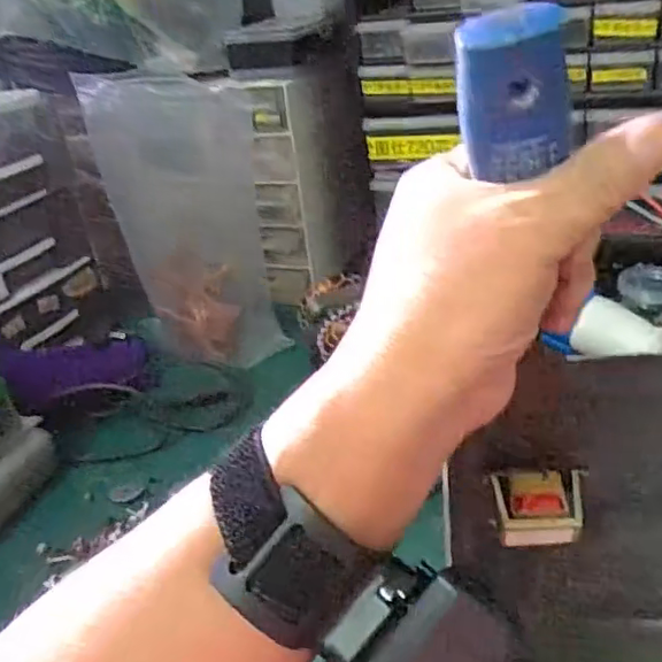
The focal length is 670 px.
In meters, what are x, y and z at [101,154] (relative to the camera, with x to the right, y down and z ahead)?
(-0.245, -0.189, 0.718)

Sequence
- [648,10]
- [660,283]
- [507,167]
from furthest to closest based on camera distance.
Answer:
1. [660,283]
2. [648,10]
3. [507,167]

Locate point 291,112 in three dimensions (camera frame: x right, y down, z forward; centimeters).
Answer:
(-4.4, -24.4, 74.7)

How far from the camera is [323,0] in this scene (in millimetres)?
792

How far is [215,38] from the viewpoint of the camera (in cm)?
76.1

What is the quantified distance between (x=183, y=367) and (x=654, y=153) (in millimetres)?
623

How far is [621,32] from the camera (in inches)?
24.41

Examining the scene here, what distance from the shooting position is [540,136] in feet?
0.643

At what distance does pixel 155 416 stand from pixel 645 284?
1.726 ft

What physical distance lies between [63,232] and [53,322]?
0.104 m

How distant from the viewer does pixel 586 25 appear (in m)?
0.626

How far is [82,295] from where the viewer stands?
2.636ft

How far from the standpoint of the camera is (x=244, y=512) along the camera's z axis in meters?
0.194

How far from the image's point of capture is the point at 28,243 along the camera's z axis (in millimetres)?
737

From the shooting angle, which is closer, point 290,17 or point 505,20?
point 505,20

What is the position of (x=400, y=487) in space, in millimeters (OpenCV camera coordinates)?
(20, 46, 197)

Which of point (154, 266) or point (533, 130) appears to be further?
point (154, 266)

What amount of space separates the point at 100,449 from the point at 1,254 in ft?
0.791

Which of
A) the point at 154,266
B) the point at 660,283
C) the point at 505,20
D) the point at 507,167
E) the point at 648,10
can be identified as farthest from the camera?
the point at 154,266

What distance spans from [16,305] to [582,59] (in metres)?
0.633

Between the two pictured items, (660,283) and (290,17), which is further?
(290,17)

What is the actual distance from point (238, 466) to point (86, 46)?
0.688 m

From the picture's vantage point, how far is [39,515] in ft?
2.048
